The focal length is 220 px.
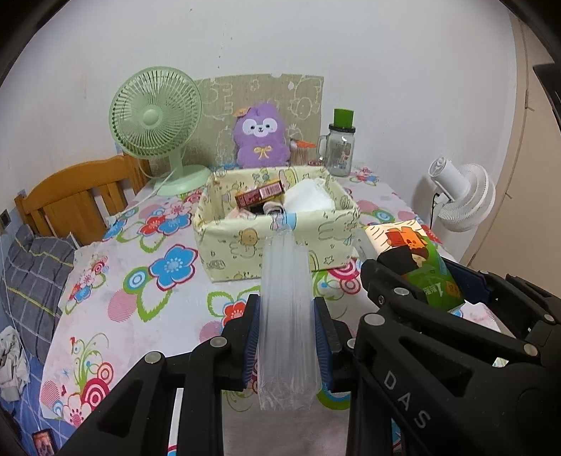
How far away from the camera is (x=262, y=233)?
0.773 ft

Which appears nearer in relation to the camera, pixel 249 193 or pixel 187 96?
pixel 249 193

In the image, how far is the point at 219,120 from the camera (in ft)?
1.93

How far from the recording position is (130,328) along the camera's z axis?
0.708 ft

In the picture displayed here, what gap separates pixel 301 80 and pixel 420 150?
52.0cm

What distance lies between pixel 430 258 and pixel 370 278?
0.04 metres

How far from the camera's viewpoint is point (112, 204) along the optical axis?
641mm

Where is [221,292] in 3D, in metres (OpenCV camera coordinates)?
(-0.078, 0.084, 0.273)

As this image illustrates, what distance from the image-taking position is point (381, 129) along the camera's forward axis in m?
0.64

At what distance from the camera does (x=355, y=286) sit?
0.28 m

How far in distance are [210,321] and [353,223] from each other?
0.690 ft

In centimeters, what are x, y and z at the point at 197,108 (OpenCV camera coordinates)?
(-18.0, -26.3, 40.0)

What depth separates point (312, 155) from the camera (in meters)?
0.62

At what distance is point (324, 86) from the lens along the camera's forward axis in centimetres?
55.5

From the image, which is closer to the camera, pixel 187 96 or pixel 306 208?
pixel 306 208

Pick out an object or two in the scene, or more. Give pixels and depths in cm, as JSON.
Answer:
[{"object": "yellow cartoon-print fabric bin", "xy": [246, 245], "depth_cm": 24.4}]

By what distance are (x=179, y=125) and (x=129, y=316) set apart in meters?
0.38

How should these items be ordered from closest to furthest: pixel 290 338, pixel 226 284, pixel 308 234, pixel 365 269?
pixel 290 338
pixel 365 269
pixel 308 234
pixel 226 284
